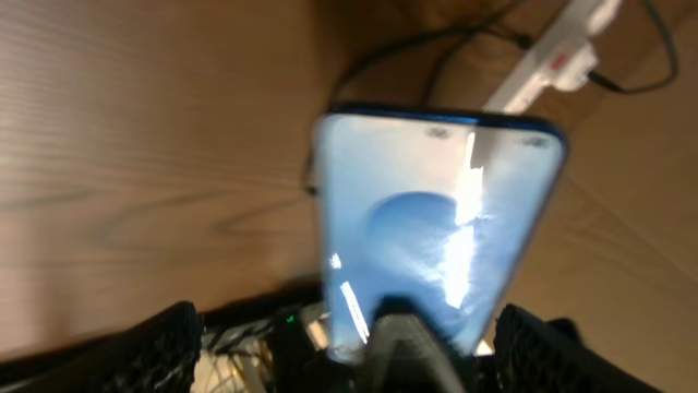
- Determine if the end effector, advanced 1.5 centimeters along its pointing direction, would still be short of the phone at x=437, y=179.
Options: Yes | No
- Yes
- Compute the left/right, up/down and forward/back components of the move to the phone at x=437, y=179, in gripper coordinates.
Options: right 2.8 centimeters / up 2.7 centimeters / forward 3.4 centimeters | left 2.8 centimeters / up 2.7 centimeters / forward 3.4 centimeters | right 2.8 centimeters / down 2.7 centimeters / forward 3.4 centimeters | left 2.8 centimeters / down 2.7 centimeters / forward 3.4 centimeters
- right 2.8 centimeters / up 2.7 centimeters / forward 3.4 centimeters
